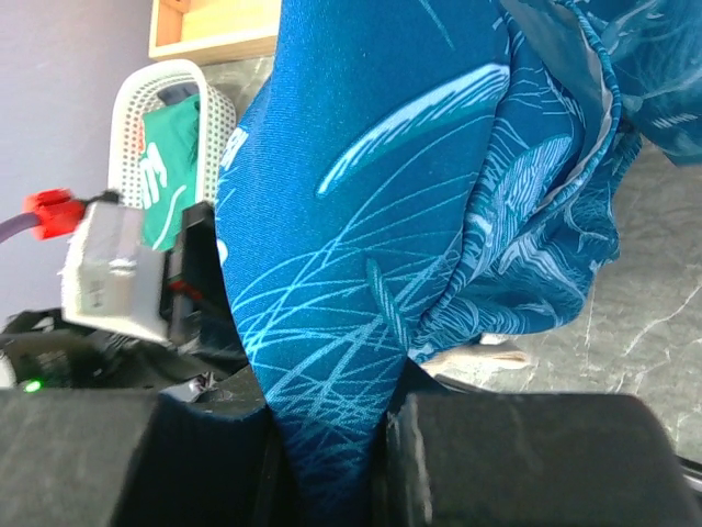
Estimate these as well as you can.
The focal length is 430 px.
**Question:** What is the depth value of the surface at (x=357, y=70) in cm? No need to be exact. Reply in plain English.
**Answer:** Along the camera's viewing axis, the surface at (x=357, y=70) is 7 cm out.

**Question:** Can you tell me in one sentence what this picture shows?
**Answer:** A dark gripper holds a piece of blue fabric with white and light-blue line patterns above a gray marbled floor, with a white basket containing a green cloth nearby.

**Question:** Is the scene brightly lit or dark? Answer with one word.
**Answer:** Bright

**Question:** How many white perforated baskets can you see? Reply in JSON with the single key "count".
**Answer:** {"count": 1}

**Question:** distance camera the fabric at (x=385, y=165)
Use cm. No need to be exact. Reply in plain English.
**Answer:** The photo places the fabric at (x=385, y=165) at a depth of 7 cm.

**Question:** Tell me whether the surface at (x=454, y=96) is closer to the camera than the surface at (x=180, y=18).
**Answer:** yes

